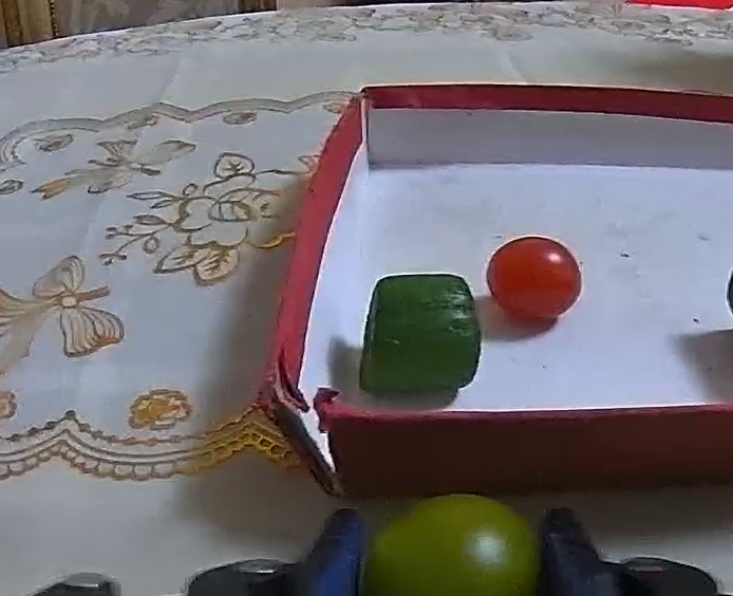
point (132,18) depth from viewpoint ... 92 cm
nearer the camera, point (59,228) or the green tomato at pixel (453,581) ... the green tomato at pixel (453,581)
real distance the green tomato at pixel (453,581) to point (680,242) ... 19 cm
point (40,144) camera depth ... 39 cm
